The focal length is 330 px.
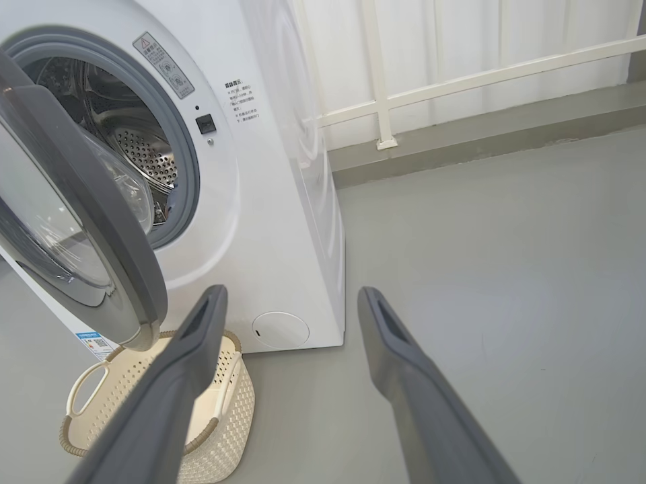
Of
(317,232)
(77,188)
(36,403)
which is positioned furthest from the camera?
(36,403)

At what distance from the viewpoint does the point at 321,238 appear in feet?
1.793

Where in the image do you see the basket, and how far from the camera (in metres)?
[236, 419], 0.455 metres

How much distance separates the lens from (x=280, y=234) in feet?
1.559

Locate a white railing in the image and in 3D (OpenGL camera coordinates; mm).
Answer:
(464,83), at (452, 510, -1111)

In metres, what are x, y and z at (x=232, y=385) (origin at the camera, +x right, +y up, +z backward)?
(-0.126, -0.202, -0.451)

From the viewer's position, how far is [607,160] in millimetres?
948

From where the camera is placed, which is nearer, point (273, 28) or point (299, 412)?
point (273, 28)

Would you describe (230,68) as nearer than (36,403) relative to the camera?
Yes

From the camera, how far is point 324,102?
1132mm

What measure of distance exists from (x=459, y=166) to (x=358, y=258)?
0.536 m

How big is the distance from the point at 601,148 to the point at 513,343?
0.784 meters

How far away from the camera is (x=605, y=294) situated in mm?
605

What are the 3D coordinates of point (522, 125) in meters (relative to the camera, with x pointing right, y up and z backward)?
(0.619, 0.365, -1.096)

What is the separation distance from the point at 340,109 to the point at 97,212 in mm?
1045

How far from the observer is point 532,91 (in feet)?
3.953

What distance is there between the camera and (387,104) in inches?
44.54

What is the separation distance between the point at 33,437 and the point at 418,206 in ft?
3.532

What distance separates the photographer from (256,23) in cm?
35.6
